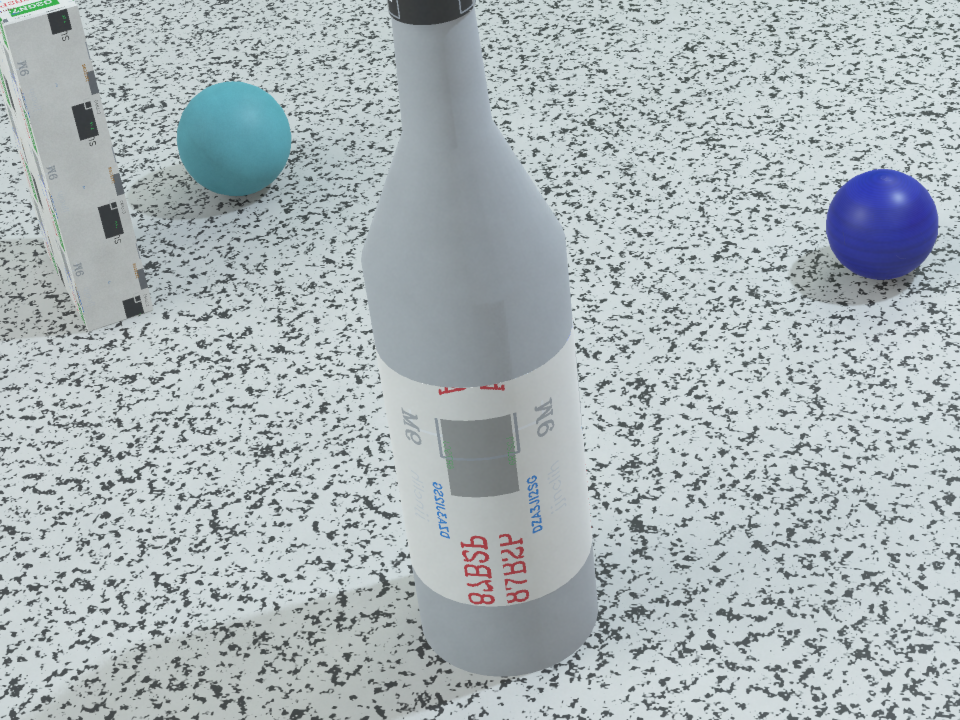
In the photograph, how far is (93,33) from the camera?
1.303 meters

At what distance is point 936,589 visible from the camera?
2.559ft

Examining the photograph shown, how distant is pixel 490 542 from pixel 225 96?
0.434 meters

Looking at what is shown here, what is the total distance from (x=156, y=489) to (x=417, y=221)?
0.291m

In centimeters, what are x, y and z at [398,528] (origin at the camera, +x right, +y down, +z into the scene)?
(-3.7, 7.7, 84.6)

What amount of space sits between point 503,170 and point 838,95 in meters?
0.524

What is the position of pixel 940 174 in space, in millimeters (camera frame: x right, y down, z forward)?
(258, -104, 1041)

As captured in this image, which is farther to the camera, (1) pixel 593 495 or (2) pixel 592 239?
(2) pixel 592 239

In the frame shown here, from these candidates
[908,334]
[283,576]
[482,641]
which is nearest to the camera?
[482,641]

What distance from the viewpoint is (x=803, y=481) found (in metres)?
0.844

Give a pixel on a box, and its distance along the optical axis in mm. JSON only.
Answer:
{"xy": [70, 159], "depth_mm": 944}

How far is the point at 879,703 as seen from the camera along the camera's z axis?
73.3 cm

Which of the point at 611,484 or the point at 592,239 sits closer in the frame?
the point at 611,484

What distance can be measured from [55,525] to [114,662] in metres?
0.103

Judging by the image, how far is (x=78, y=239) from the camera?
3.181 ft

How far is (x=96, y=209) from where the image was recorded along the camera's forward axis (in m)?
0.965

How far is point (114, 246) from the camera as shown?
98.1 cm

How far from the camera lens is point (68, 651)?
0.803m
